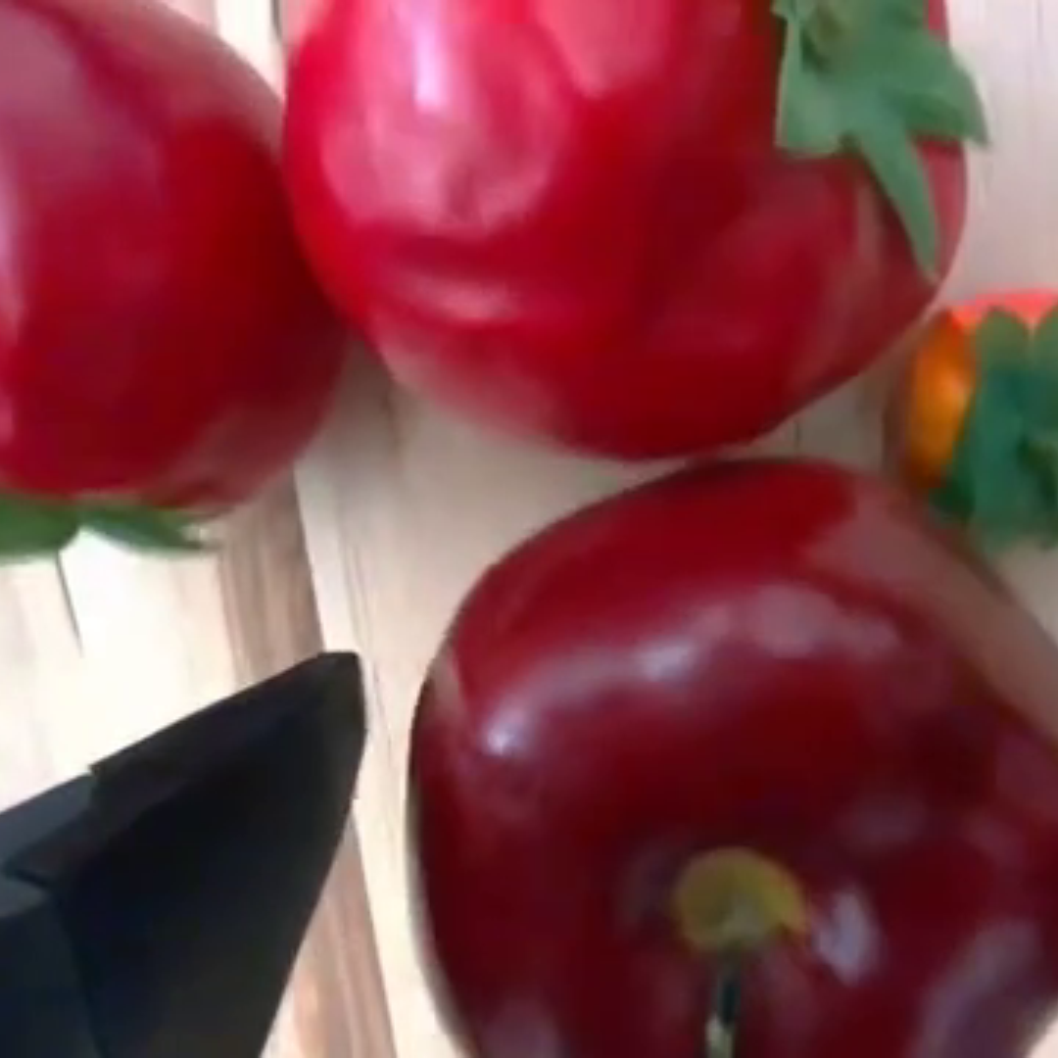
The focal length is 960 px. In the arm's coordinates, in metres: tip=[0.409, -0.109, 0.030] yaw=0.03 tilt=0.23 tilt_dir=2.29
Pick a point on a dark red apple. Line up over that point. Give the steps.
Dark red apple: pixel (759, 765)
Spot straight below the gripper: (717, 703)
Gap right in the image: about 0.005 m
Gap up in the image: about 0.008 m (measured parallel to the ground, though from here the point appears below the landing spot)
Image right, in the arm's axes = (cos(yaw), sin(yaw)) = (cos(0.03), sin(0.03)) = (1.000, 0.030)
Image up, in the arm's axes = (-sin(yaw), cos(yaw)) = (-0.030, 1.000)
Move = gap right * image right + gap up * image up = 0.005 * (1.000, 0.030) + 0.008 * (-0.030, 1.000) = (0.005, 0.008) m
Target = tip + move = (0.409, -0.109) + (0.005, 0.008) = (0.414, -0.101) m
Length of the move = sqrt(0.005^2 + 0.008^2) = 0.009 m
Lined up before the move (within 0.02 m)? 0.009 < 0.02, so yes
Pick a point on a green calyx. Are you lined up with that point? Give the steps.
Green calyx: pixel (1041, 412)
Spot straight below the gripper: (717, 703)
Gap right in the image: about 0.037 m
Gap up in the image: about 0.033 m
Image right, in the arm's axes = (cos(yaw), sin(yaw)) = (cos(0.03), sin(0.03)) = (1.000, 0.030)
Image up, in the arm's axes = (-sin(yaw), cos(yaw)) = (-0.030, 1.000)
Move = gap right * image right + gap up * image up = 0.037 * (1.000, 0.030) + 0.033 * (-0.030, 1.000) = (0.036, 0.034) m
Target = tip + move = (0.409, -0.109) + (0.036, 0.034) = (0.445, -0.075) m
Length of the move = sqrt(0.036^2 + 0.034^2) = 0.050 m
Lined up (within 0.02 m)? 0.050 >= 0.02, so no
